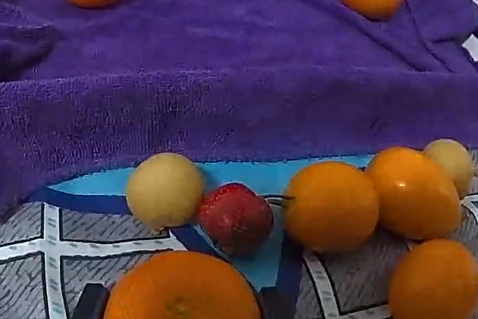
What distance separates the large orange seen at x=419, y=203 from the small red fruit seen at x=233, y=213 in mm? Roughly 67 mm
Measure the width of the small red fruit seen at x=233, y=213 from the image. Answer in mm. Roughly 20 mm
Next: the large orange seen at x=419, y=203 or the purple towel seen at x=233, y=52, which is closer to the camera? The large orange
